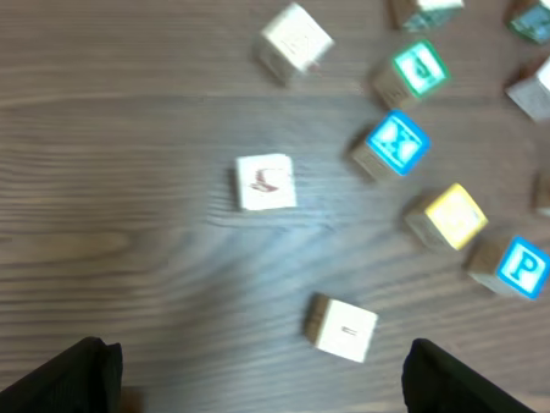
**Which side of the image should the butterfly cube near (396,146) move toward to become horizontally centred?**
left

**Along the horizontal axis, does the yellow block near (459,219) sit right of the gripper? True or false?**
True.

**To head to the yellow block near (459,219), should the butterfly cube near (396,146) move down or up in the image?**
down

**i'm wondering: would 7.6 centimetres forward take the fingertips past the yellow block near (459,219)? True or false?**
False.

